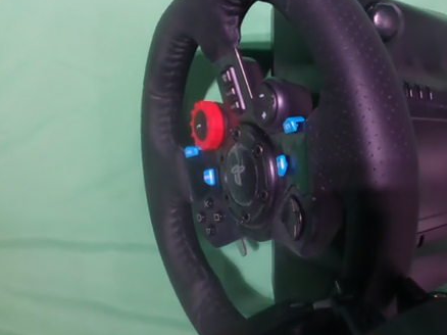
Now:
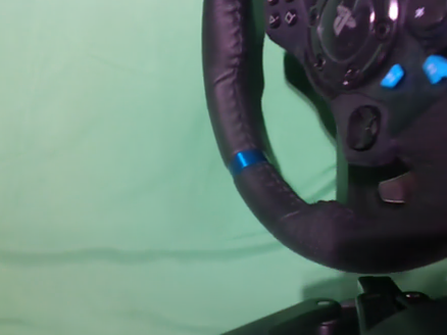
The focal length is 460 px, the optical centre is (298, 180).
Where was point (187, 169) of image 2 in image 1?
[136, 168]
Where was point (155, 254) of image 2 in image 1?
[104, 246]
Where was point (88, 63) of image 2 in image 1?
[39, 62]
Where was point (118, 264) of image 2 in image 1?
[68, 254]
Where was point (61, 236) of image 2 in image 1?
[12, 226]
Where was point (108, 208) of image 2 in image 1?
[58, 202]
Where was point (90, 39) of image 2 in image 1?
[42, 38]
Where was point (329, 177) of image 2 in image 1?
hidden
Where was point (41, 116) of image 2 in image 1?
out of view
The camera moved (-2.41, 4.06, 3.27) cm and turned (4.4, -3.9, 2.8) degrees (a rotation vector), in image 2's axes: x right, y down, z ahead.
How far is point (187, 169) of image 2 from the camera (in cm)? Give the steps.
Same point in image 1: (136, 168)
Lens distortion: small
Without the rotation = (136, 168) rotated by (-4.4, 3.9, -2.8) degrees = (171, 210)
Parallax in y = 210 - 169 = 41 px
Pixels from centre = 210 - 180 = 30 px
Depth = (focal length × move down - pixels from centre × move ahead) / parallax = (460 × 4.06 - 30 × 3.27) / 41 = (1867.6 - 98.1) / 41 = 1769.5 / 41 = 43.2 cm
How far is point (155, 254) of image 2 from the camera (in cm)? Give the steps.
Same point in image 1: (104, 246)
Lens distortion: small
Without the rotation = (104, 246) rotated by (-4.4, 3.9, -2.8) degrees = (142, 289)
Parallax in y = 289 - 254 = 35 px
Pixels from centre = 289 - 180 = 109 px
Depth = (focal length × move down - pixels from centre × move ahead) / parallax = (460 × 4.06 - 109 × 3.27) / 35 = (1867.6 - 356.43) / 35 = 1511.17 / 35 = 43.2 cm
